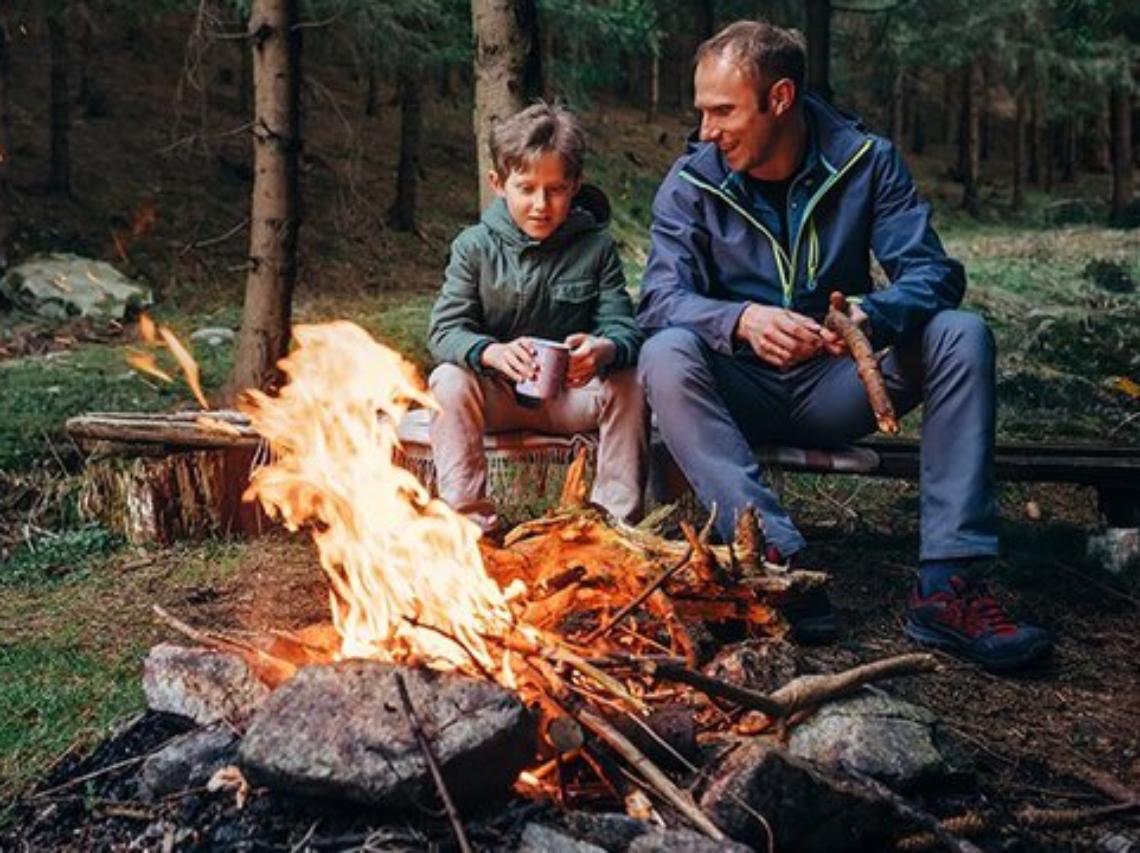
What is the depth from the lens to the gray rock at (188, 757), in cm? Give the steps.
Opposite edges: (137, 780), (238, 742)
Actual size parallel to the image plane: about 25.9 cm
Apparent size = sqrt((238 - 137)^2 + (780 - 742)^2) = 108 px
Focal length: about 1260 px
Depth = focal length * actual size / apparent size = 1260 * 25.9 / 108 = 302.2 cm
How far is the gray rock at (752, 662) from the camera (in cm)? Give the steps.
Opposite edges: (702, 668), (801, 668)
Actual size parallel to the image plane: about 26.4 cm
Apparent size = 801 - 702 = 99 px
Depth = focal length * actual size / apparent size = 1260 * 26.4 / 99 = 336.0 cm
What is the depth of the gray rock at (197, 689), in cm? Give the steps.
Opposite edges: (141, 671), (267, 695)
Actual size parallel to the image plane: about 33.8 cm
Apparent size = sqrt((267 - 141)^2 + (695 - 671)^2) = 128 px
Depth = focal length * actual size / apparent size = 1260 * 33.8 / 128 = 332.7 cm
